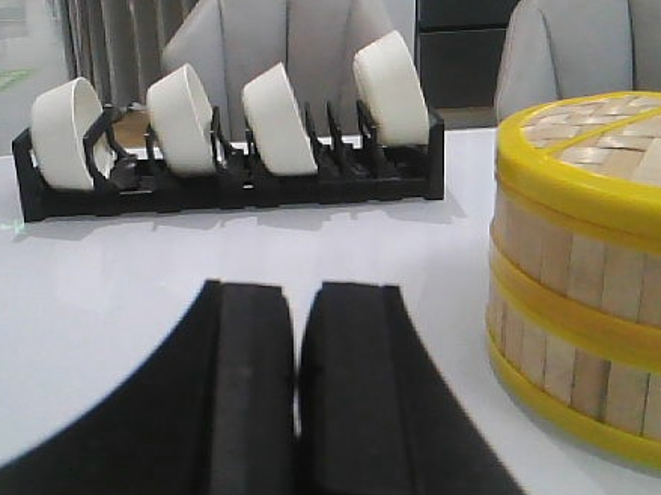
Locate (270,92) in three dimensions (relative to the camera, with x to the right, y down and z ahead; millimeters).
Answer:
(-57, -146, 683)

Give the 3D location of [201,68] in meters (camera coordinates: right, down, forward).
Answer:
(-0.265, -0.365, 1.473)

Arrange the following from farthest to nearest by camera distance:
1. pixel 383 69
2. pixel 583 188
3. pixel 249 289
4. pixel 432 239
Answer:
pixel 383 69 > pixel 432 239 > pixel 583 188 > pixel 249 289

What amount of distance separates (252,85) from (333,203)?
140 millimetres

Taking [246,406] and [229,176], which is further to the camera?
[229,176]

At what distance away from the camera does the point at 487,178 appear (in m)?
0.774

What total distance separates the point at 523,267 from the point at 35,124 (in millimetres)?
473

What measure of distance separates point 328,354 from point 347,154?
0.695 meters

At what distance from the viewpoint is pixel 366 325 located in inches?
4.08

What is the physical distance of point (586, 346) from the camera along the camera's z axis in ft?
1.260

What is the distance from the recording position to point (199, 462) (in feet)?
0.257

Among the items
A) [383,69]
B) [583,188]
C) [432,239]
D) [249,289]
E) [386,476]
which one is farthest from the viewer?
[383,69]

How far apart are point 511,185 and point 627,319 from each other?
91mm

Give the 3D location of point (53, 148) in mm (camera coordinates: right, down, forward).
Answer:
(-256, -91, 668)

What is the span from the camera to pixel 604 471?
387mm

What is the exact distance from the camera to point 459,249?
0.622 m

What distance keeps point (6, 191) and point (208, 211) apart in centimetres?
23.5

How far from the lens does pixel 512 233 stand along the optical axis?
41.8 cm

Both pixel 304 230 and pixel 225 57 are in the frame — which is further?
pixel 225 57

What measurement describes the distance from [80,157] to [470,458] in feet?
2.126

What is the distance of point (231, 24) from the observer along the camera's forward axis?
4.902ft

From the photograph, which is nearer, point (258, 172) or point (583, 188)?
point (583, 188)

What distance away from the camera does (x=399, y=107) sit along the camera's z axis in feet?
2.289
